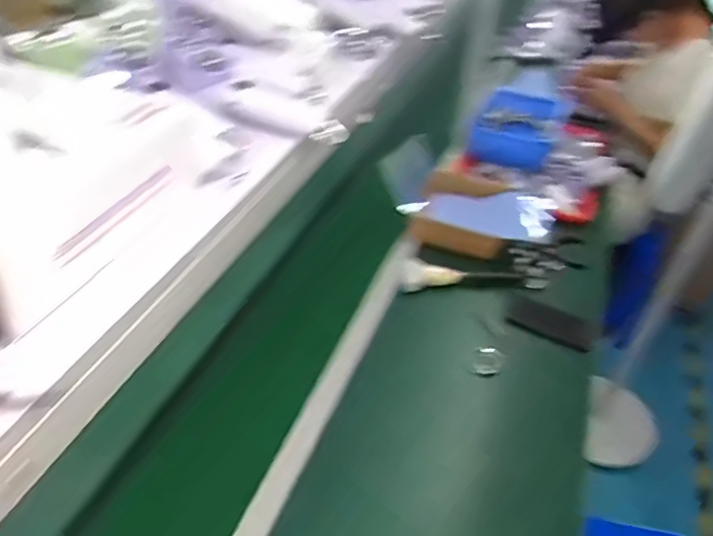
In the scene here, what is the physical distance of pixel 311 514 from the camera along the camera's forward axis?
2.561 ft

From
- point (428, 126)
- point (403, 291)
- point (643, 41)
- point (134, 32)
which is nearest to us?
point (134, 32)

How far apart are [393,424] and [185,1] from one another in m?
1.735

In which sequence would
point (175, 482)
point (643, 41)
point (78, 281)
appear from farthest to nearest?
point (643, 41) > point (175, 482) > point (78, 281)

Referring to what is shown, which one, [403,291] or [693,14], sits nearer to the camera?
[403,291]

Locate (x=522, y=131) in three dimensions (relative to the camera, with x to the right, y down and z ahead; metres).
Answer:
(0.469, -0.385, 1.709)

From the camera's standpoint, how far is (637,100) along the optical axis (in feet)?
7.341

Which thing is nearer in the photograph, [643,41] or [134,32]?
[134,32]

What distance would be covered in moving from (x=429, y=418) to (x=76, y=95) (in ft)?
6.064

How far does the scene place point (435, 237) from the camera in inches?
54.14

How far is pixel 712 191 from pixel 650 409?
963 mm

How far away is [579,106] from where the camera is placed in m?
2.049

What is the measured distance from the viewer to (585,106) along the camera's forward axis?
2.060 metres

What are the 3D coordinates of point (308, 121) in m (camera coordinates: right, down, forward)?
(-0.054, -0.165, 0.682)

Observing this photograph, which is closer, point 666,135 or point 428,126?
point 428,126

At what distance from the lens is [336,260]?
126.9 cm

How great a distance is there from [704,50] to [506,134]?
0.753 meters

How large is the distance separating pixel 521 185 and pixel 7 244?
137.6 centimetres

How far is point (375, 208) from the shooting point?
1.309 metres

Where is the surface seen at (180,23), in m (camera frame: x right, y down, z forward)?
(-0.220, -0.306, 0.757)

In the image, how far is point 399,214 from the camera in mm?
1366

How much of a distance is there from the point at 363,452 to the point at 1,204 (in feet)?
6.325

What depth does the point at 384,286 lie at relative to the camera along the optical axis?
1287 millimetres
